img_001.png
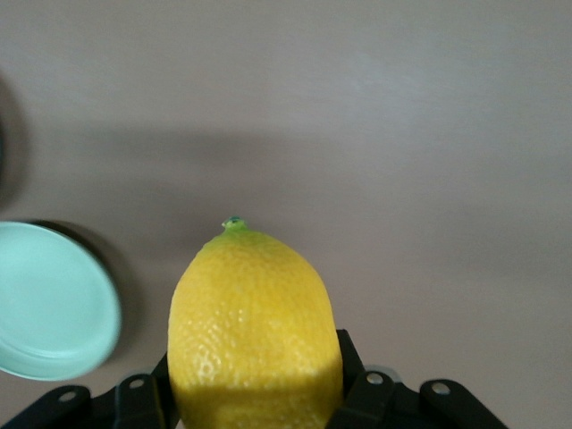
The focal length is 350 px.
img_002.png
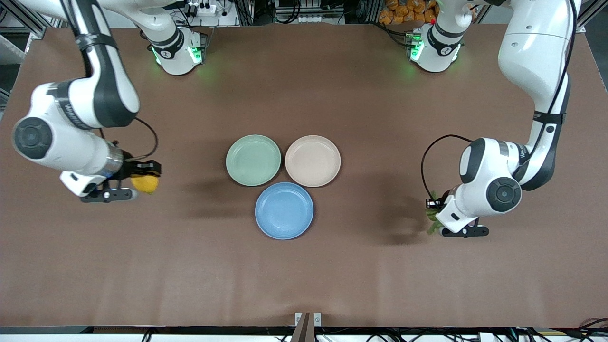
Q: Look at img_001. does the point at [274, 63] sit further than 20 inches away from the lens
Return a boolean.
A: False
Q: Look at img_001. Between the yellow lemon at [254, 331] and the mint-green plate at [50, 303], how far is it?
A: Roughly 16.0 inches.
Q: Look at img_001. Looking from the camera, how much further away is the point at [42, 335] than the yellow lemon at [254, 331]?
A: Roughly 12.2 inches.
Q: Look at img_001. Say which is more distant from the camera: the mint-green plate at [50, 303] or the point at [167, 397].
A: The mint-green plate at [50, 303].
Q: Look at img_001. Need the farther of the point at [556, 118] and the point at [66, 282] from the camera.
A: The point at [66, 282].
